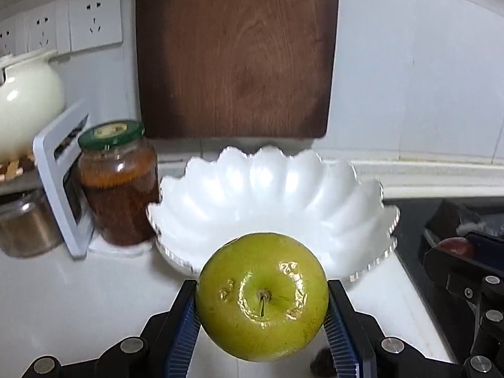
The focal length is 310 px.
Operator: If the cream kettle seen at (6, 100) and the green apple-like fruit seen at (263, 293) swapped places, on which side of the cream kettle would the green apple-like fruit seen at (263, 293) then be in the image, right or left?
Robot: left
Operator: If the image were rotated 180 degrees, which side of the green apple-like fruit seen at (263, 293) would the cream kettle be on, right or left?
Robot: right
